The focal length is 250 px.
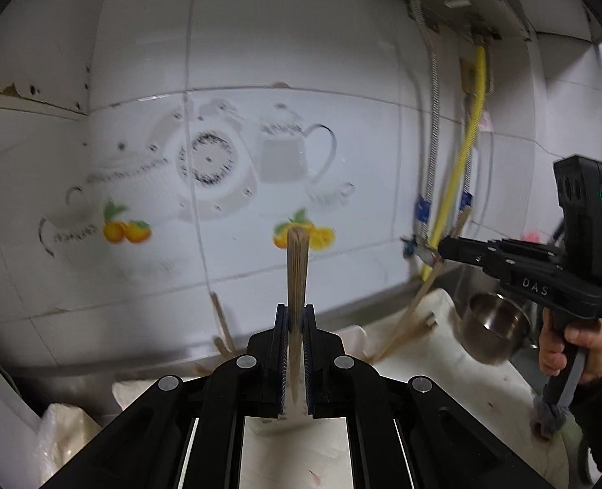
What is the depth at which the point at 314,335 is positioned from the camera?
98mm

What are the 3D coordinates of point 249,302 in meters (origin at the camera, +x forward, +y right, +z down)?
(0.371, -0.078, 0.087)

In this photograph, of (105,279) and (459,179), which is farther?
(459,179)

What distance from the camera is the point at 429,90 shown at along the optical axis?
0.37 m

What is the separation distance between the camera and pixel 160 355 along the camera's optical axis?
32.7cm

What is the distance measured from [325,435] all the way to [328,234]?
32.5cm

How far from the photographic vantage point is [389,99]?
1.134ft

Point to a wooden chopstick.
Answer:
[297, 270]

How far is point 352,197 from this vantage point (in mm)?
383

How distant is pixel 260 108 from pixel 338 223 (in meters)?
0.21

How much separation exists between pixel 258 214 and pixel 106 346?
0.32 metres

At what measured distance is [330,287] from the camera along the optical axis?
0.43m

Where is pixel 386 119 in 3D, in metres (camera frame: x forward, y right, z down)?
(0.356, 0.138, -0.202)

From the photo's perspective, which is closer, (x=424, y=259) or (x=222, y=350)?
(x=222, y=350)

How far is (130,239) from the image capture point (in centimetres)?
26.1

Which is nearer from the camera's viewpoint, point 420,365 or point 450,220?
point 420,365

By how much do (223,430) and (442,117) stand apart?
22.12 inches

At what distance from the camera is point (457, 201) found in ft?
1.55

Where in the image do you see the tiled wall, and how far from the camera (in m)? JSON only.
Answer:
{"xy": [252, 85], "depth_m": 0.260}
